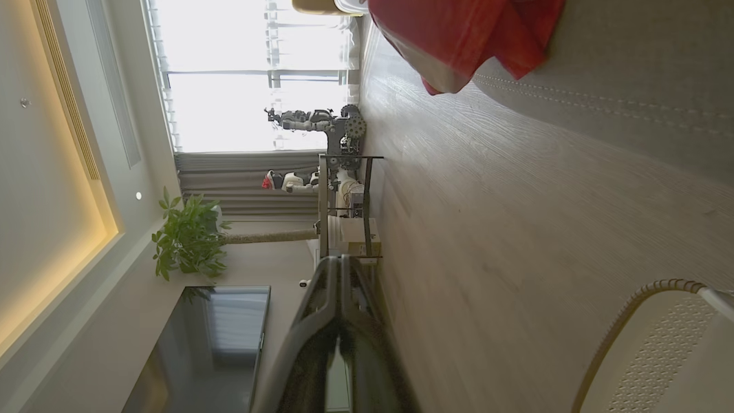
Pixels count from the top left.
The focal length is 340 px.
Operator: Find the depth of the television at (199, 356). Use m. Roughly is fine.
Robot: 2.4
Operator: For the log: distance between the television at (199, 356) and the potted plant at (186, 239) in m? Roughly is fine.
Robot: 1.6
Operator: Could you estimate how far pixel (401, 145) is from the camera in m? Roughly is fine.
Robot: 2.0
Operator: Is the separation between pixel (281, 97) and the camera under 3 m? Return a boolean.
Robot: false
